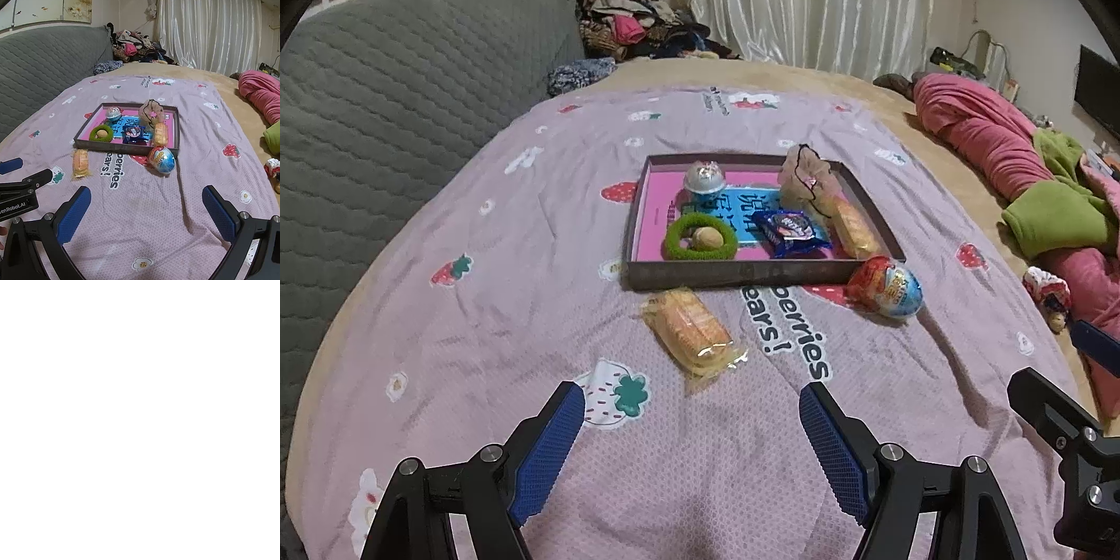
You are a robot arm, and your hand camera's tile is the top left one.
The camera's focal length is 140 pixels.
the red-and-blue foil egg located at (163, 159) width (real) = 0.06 m.
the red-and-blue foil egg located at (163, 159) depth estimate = 0.28 m.
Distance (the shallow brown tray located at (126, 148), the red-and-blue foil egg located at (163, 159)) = 0.11 m.
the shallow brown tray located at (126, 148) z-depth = 0.35 m.
